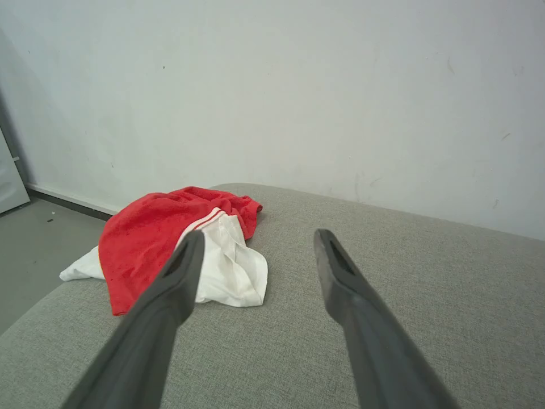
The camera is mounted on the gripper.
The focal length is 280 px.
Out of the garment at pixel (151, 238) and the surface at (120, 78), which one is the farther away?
The surface at (120, 78).

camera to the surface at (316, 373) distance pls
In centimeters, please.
~22.6 centimeters.

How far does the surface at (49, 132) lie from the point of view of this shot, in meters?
~1.060 meters.

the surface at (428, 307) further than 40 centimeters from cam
No.

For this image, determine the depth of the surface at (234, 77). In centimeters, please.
~64.5 centimeters.

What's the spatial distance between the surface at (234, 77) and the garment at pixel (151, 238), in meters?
~0.455 meters.

